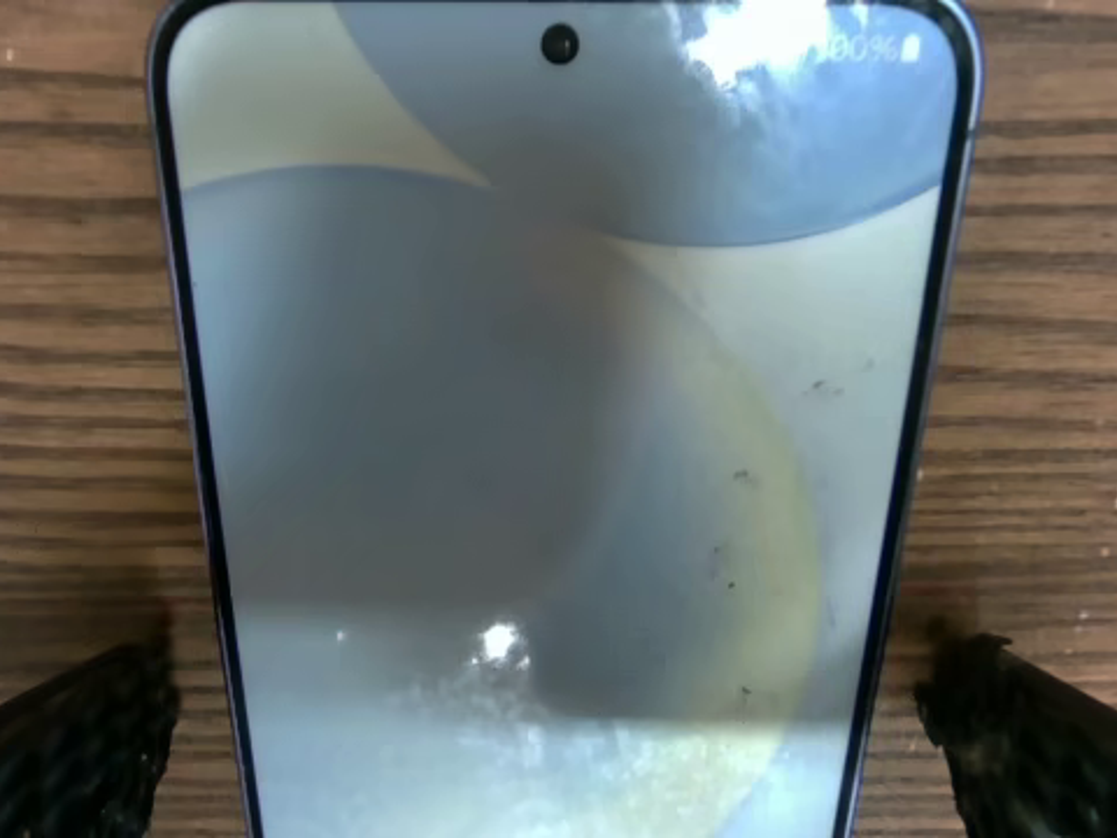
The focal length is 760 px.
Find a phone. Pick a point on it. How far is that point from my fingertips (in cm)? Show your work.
Where the fingertips would meet: at (522, 688), depth: about 9.5 cm
Phone: at (561, 224), depth: about 7.6 cm
Forward = object depth - fingertip depth = 7.6 - 9.5 = -1.9 cm
Right of the fingertips: about 0.4 cm
Down from the fingertips: about -5.3 cm
Total distance = sqrt(forward^2 + right^2 + down^2) = sqrt((-1.9)^2 + 0.4^2 + (-5.3)^2) = 5.6 cm
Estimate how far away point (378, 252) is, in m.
0.077
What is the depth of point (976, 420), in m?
0.086
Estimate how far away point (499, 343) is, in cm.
8.0
